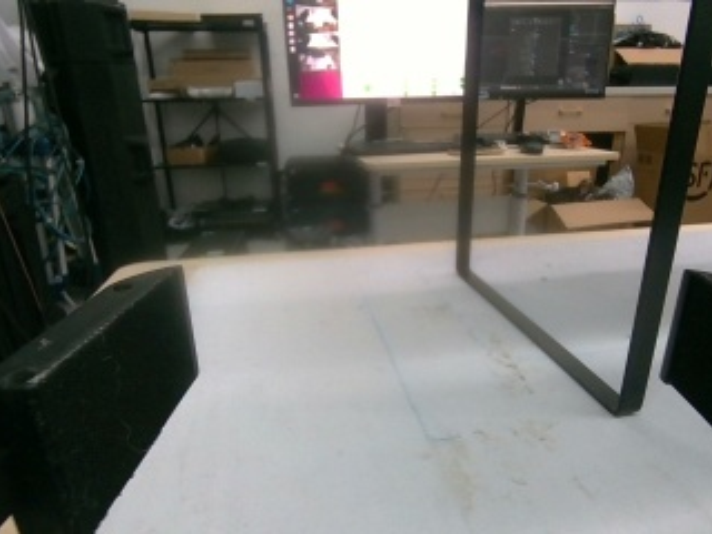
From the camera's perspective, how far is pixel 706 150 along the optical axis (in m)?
2.232

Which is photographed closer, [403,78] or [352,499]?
[352,499]

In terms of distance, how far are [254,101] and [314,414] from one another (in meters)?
3.090

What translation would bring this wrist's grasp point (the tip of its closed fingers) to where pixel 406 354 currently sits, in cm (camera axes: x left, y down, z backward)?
(-1.3, 4.2, -15.8)

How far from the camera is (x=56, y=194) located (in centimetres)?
192.3

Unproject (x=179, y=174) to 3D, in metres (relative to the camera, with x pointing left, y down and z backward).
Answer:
(1.110, -0.582, -3.099)

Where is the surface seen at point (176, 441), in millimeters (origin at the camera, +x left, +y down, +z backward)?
(77, 75, -211)

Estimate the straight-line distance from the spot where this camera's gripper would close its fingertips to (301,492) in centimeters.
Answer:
10.8

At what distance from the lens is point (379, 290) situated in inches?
14.17

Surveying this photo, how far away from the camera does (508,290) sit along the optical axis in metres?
0.352

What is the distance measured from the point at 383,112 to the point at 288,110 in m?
1.482

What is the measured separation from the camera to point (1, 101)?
6.284ft

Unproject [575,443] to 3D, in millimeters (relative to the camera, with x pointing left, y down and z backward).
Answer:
(-91, 73, -195)

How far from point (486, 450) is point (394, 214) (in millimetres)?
1648

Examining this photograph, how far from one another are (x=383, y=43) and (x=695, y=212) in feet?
6.058

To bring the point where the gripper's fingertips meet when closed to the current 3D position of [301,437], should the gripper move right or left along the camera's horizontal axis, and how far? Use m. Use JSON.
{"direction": "left", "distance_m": 0.039}

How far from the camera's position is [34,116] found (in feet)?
6.284

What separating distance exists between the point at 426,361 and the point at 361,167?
117.1 centimetres

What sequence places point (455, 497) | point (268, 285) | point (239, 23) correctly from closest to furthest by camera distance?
point (455, 497) → point (268, 285) → point (239, 23)

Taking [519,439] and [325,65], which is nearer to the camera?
[519,439]

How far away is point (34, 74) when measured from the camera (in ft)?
6.959

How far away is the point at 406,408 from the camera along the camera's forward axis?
0.737ft

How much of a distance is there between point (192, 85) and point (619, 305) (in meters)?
2.869

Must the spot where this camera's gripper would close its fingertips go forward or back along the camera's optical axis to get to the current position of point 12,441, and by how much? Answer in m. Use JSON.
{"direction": "back", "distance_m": 0.056}

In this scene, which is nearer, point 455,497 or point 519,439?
point 455,497

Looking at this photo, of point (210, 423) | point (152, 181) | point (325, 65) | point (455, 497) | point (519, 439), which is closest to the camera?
point (455, 497)

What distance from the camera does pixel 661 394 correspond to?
223 mm
